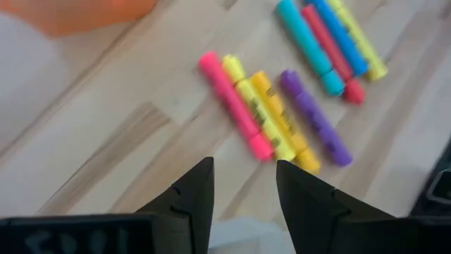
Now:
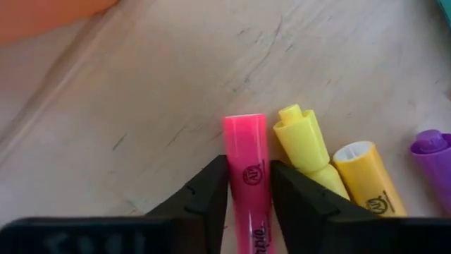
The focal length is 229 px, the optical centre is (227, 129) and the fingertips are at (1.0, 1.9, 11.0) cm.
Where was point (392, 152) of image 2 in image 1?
[273, 77]
